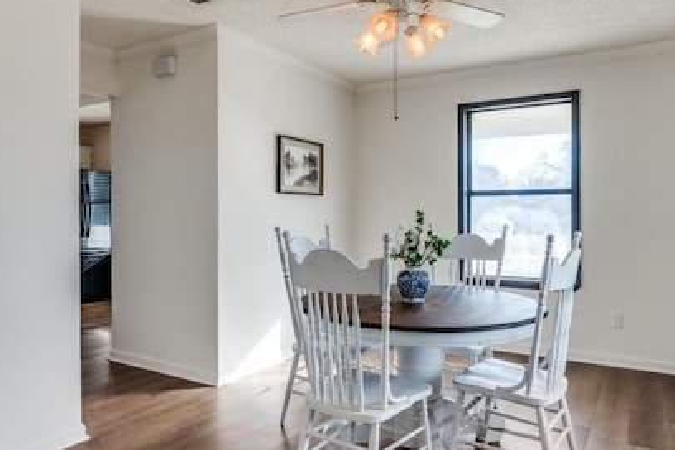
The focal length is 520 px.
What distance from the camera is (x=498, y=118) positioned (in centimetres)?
437

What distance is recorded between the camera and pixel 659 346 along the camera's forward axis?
3.68 metres

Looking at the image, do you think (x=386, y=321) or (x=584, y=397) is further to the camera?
(x=584, y=397)

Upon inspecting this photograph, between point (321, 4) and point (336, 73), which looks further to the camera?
point (336, 73)

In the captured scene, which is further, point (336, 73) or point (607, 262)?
point (336, 73)

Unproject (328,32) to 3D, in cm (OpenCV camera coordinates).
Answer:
(-6, -134, 358)

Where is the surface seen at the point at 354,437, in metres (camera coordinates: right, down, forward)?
(0.09, 1.03, 2.56)

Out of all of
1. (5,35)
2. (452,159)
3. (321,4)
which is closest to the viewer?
(5,35)

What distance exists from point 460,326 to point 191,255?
226cm

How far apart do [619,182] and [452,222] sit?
1370 millimetres

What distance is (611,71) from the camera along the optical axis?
3.82 m

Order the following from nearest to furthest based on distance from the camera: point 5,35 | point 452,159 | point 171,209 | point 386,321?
point 386,321 → point 5,35 → point 171,209 → point 452,159

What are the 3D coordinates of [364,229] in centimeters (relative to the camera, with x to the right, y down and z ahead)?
(27, 4, 503)

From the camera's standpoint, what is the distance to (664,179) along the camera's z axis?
364cm

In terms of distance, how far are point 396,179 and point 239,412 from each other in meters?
2.56

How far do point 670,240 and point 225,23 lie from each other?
3.50 m

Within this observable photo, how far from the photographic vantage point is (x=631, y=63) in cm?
374

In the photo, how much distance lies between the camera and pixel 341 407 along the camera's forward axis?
79.5 inches

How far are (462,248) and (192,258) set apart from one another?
6.09 feet

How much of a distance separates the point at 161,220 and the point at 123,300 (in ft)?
2.41

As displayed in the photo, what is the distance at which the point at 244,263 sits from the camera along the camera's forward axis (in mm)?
3795

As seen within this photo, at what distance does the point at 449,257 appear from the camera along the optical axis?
11.2 feet

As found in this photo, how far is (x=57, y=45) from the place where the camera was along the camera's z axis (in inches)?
104
